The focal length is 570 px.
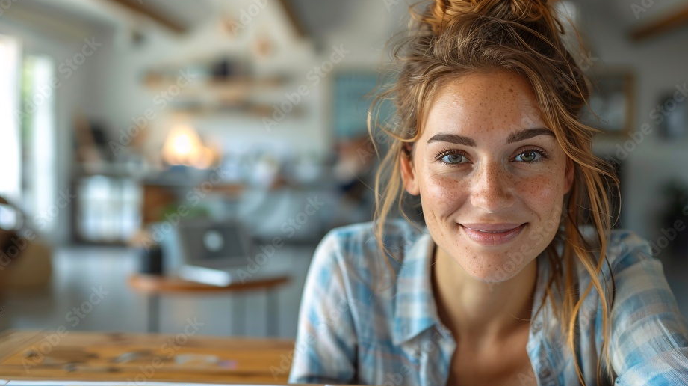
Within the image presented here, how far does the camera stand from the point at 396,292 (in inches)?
46.5

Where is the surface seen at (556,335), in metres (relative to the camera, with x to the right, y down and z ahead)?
(0.41, 0.27, 1.09)

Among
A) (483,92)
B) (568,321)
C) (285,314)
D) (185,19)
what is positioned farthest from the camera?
(185,19)

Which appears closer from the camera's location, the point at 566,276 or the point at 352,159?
the point at 566,276

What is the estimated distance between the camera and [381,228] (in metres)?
1.17

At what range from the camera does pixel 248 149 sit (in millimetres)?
7540

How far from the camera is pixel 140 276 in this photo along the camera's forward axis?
269cm

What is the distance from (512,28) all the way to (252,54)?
22.5 feet

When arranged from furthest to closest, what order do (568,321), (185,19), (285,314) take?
(185,19)
(285,314)
(568,321)

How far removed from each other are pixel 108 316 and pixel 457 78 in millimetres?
3538

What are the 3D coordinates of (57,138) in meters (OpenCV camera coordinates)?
(-3.35, -0.64, 6.77)

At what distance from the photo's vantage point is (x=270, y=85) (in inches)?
293

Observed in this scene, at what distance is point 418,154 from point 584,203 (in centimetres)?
31

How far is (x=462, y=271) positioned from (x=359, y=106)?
6.42 metres

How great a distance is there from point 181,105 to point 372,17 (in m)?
2.70

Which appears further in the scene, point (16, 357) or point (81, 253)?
point (81, 253)

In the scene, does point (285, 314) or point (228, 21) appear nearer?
point (285, 314)

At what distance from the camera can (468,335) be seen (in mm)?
1148

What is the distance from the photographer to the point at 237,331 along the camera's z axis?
353 centimetres

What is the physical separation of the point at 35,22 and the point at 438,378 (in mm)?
6531

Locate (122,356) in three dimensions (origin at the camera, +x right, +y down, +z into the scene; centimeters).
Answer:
(-49, 36, 127)

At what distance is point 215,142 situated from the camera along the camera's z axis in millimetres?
7537

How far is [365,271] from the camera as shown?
1.19 meters
